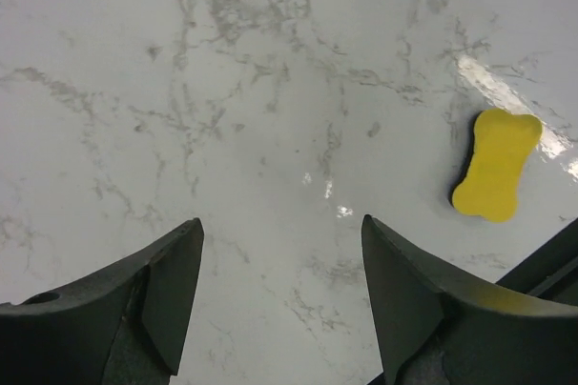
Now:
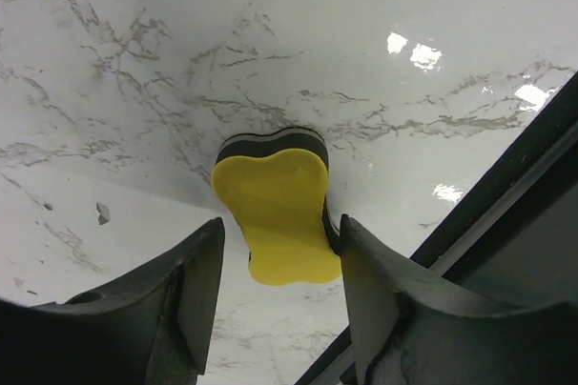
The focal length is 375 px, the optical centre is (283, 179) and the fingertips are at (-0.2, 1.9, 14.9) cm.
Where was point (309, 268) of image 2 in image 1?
[492, 206]
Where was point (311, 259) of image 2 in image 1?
[497, 200]
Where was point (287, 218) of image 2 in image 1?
[505, 157]
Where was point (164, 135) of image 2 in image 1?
[449, 97]
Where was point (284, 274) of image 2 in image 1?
[473, 206]
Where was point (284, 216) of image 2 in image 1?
[504, 155]
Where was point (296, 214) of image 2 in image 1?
[509, 157]
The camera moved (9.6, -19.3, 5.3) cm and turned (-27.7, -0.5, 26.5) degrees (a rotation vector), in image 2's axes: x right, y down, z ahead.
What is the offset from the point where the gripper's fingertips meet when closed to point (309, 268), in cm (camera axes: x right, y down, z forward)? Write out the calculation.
Match in image 1: (492, 206)
Lens distortion: small
With the camera's turn undone = (492, 206) rotated by (27.7, 0.5, -26.5) degrees = (472, -98)
Shift in y = -98 - 268 = -366 px
Pixels from centre = -98 - 179 = -277 px
Depth = (focal length * move down - pixels from centre * move ahead) / shift = (375 * (-19.3) - (-277) * 5.3) / (-366) = (-7237.5 - (-1468.1)) / (-366) = -5769.4 / (-366) = 15.8 cm
Right of the camera = (x - centre x) * depth / focal length = (309 - 283) * 15.8 / 375 = 1.1 cm
Down from the camera = (y - centre y) * depth / focal length = (268 - 179) * 15.8 / 375 = 3.7 cm
Offset = (right, down, depth) - fingertips = (1.1, 3.7, 15.8) - (-0.2, 1.9, 14.9) = (1.3, 1.8, 0.9) cm
Between the fingers? no
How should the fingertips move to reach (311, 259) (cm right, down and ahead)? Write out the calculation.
Match in image 1: (497, 200)
Lens distortion: small
With the camera's turn undone = (497, 200) rotated by (27.7, 0.5, -26.5) degrees = (476, -109)
Shift in y = -109 - 259 = -368 px
Pixels from centre = -109 - 179 = -288 px
Depth = (focal length * move down - pixels from centre * move ahead) / shift = (375 * (-19.3) - (-288) * 5.3) / (-368) = (-7237.5 - (-1526.4)) / (-368) = -5711.1 / (-368) = 15.5 cm
Right of the camera = (x - centre x) * depth / focal length = (311 - 283) * 15.5 / 375 = 1.2 cm
Down from the camera = (y - centre y) * depth / focal length = (259 - 179) * 15.5 / 375 = 3.3 cm
Offset = (right, down, depth) - fingertips = (1.2, 3.3, 15.5) - (-0.2, 1.9, 14.9) = (1.4, 1.4, 0.6) cm
Between the fingers? maybe
